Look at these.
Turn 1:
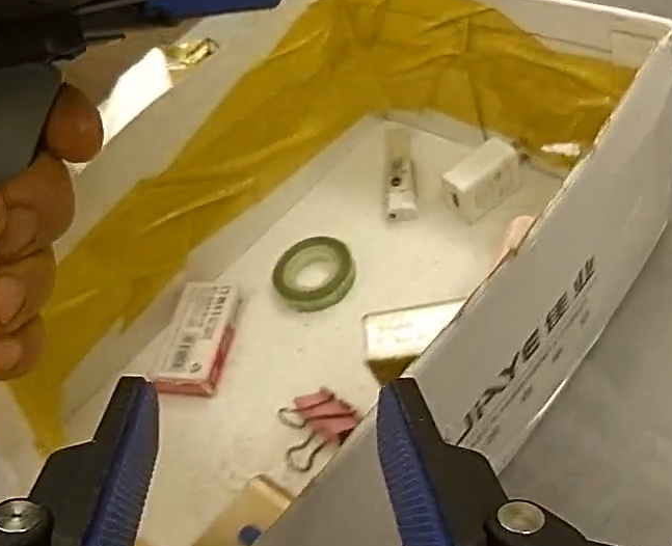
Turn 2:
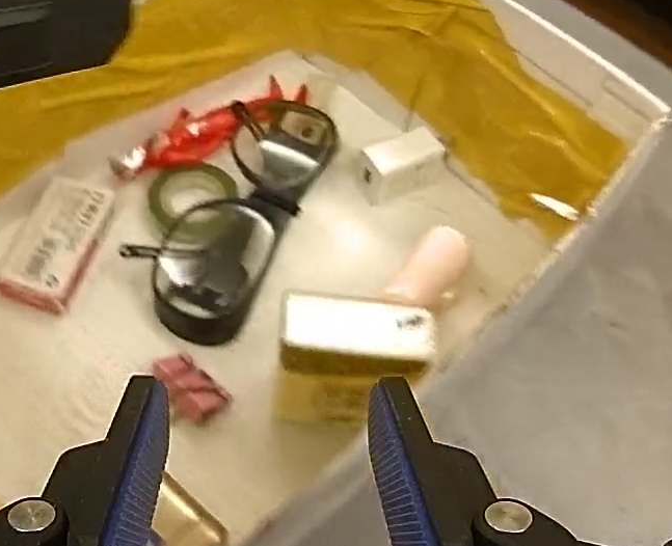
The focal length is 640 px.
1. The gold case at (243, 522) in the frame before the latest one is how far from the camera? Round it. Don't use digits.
twenty-three centimetres
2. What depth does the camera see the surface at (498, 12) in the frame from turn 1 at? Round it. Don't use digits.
thirty centimetres
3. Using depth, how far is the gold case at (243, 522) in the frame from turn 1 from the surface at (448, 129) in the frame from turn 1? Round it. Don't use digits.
twenty-seven centimetres
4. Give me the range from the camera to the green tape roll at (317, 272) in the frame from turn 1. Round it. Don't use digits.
thirty-seven centimetres
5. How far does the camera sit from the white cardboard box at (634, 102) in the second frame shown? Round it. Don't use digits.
twenty-five centimetres
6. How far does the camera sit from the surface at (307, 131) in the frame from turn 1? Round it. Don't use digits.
forty-one centimetres
